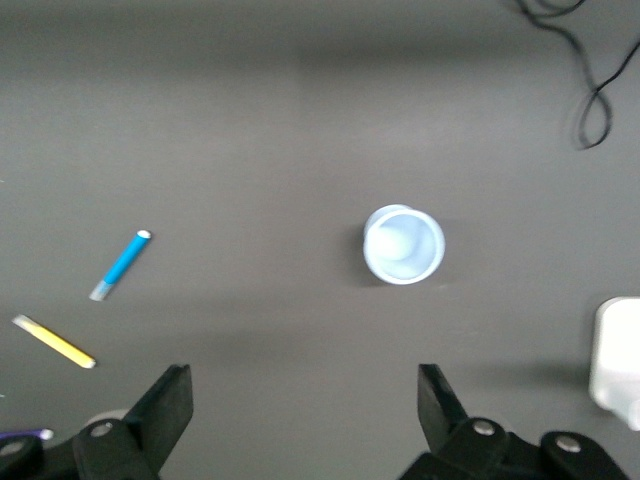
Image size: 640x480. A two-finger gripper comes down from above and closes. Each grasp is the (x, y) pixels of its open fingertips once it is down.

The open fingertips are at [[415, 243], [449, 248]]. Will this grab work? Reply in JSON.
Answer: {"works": true}

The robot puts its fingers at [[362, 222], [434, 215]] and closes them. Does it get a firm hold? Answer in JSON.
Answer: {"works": true}

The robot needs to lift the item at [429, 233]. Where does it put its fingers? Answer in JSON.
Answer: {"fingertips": [[359, 231], [429, 213]]}

